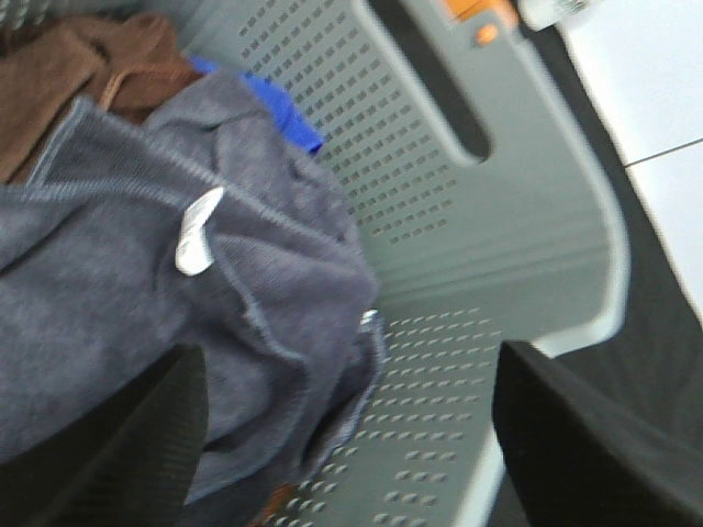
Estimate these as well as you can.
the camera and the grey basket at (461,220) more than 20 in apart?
No.
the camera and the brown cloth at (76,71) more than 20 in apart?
No.
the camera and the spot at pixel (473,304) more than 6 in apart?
Yes.
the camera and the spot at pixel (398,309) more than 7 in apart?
Yes.
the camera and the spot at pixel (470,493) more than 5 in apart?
Yes.
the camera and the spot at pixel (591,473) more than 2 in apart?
Yes.
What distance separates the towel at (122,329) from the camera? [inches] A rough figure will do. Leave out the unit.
9
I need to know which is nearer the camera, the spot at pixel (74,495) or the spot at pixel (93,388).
spot at pixel (74,495)
